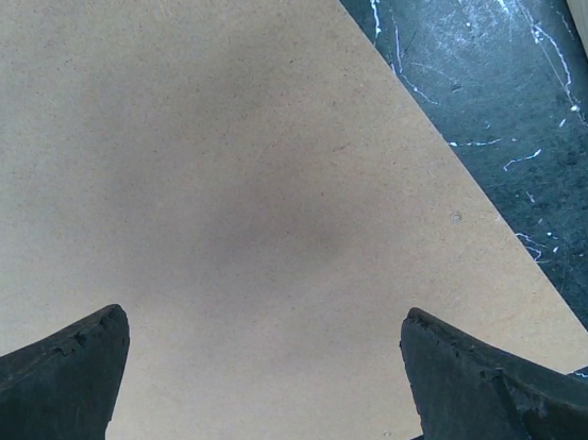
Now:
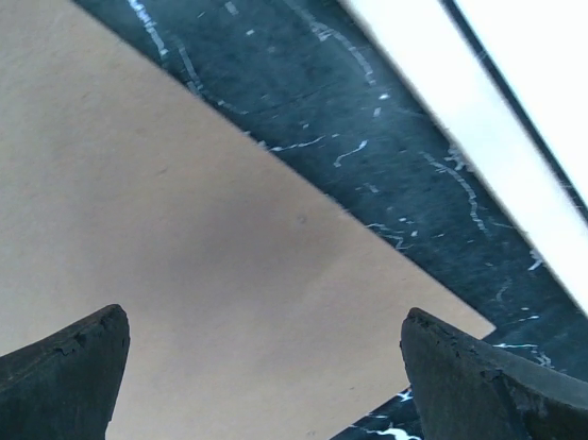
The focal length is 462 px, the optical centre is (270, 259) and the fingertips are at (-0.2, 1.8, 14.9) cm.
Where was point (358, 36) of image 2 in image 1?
[569, 44]
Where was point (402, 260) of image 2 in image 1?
[538, 274]
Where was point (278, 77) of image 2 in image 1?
[478, 72]
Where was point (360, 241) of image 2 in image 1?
[506, 248]
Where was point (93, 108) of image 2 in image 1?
[296, 74]
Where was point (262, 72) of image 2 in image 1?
[463, 65]
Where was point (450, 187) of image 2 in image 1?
out of view
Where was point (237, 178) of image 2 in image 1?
[410, 165]
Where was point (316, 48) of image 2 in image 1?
[526, 48]
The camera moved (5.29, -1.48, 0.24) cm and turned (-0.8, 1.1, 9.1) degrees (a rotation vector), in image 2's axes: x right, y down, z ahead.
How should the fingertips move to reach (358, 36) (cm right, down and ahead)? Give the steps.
In image 1: (569, 44)
Lens distortion: small
With the camera's turn undone = (569, 44) rotated by (0.8, -1.1, -9.1) degrees = (521, -5)
Disparity in x = 521 - 358 = 163 px
Pixels from centre = 521 - 270 = 251 px
Depth = (focal length * move right - pixels from centre * move ahead) / disparity = (462 * 5.29 - 251 * 0.24) / 163 = (2443.98 - 60.24) / 163 = 2383.74 / 163 = 14.6 cm
Right of the camera = (x - centre x) * depth / focal length = (358 - 270) * 14.6 / 462 = 2.8 cm
Down from the camera = (y - centre y) * depth / focal length = (36 - 259) * 14.6 / 462 = -7.0 cm
Offset = (right, down, depth) - fingertips = (2.8, -7.0, 14.6) - (-0.2, 1.8, 14.9) = (3.0, -8.8, -0.3) cm
Is that point where the fingertips would close? no
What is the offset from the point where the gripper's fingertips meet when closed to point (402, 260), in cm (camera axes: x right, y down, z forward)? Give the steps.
In image 1: (538, 274)
Lens distortion: small
With the camera's turn undone = (538, 274) rotated by (0.8, -1.1, -9.1) degrees = (525, 226)
Disparity in x = 525 - 402 = 123 px
Pixels from centre = 525 - 270 = 255 px
Depth = (focal length * move right - pixels from centre * move ahead) / disparity = (462 * 5.29 - 255 * 0.24) / 123 = (2443.98 - 61.2) / 123 = 2382.78 / 123 = 19.4 cm
Right of the camera = (x - centre x) * depth / focal length = (402 - 270) * 19.4 / 462 = 5.5 cm
Down from the camera = (y - centre y) * depth / focal length = (260 - 259) * 19.4 / 462 = 0.0 cm
Offset = (right, down, depth) - fingertips = (5.5, 0.0, 19.4) - (-0.2, 1.8, 14.9) = (5.7, -1.8, 4.5) cm
Is that point where the fingertips would close? no
